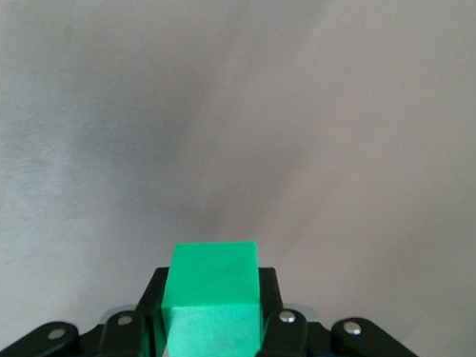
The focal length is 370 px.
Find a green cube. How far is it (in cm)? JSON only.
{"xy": [210, 307], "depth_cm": 12.3}
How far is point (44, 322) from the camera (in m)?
0.332
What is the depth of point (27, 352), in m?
0.099
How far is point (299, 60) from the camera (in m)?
0.256
